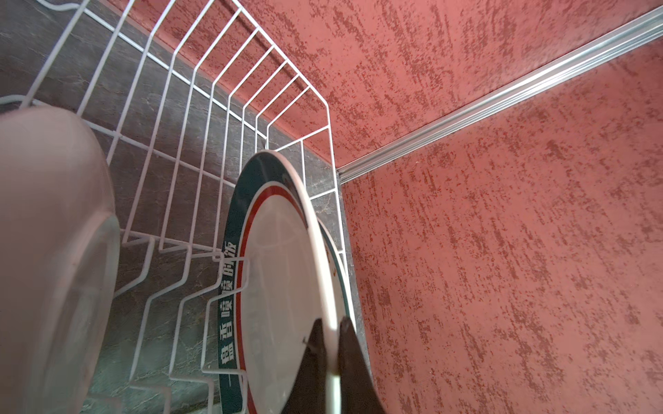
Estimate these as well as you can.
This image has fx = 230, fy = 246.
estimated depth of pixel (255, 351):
17.5 centimetres
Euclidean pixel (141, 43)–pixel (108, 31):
2.9 centimetres
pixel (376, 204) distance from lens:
64.6 centimetres
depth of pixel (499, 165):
50.4 centimetres
